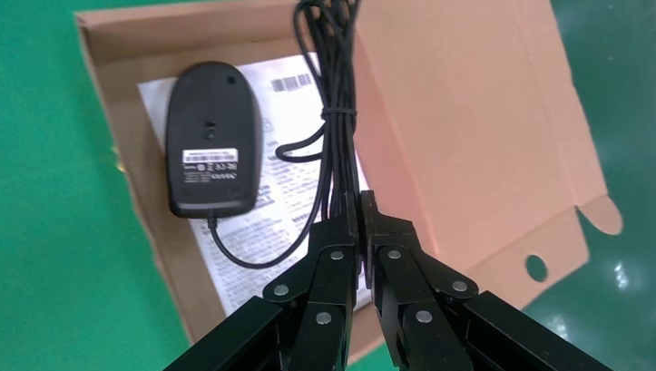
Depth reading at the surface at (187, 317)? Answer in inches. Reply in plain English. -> In this image, the depth of the surface at (187, 317) is roughly 10 inches.
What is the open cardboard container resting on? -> It is resting on a green surface.
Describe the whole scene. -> An open cardboard box sits on a shiny green surface, with its lid folded out to the right. Inside are a printed white sheet and a black, mouse-like device lying with its labelled side up. A black gripper reaches in from the bottom, at a bundle of black cable.
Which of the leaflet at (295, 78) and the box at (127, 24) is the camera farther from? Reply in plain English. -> Comparing how far the leaflet at (295, 78) and the box at (127, 24) are from the camera, the farther is the leaflet.
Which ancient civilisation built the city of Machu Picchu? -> The Inca civilisation built Machu Picchu.
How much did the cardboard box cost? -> Can't tell from the photo.
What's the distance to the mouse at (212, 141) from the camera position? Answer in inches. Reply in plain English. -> The mouse at (212, 141) sits 10 inches from the camera.
